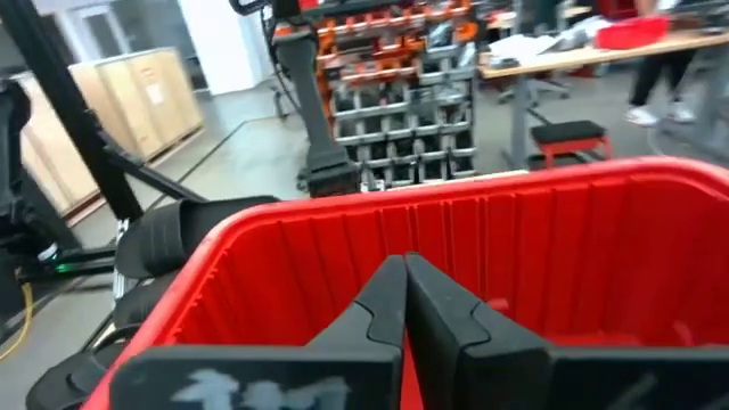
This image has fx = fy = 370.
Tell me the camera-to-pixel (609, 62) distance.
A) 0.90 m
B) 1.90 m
B
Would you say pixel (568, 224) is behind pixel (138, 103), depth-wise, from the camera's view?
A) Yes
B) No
B
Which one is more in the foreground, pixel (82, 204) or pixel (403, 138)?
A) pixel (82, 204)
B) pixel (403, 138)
B
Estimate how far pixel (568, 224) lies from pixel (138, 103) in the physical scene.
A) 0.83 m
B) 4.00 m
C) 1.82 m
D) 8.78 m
B
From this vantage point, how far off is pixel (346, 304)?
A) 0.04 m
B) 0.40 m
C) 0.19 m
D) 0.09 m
B
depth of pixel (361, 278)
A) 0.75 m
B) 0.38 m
B
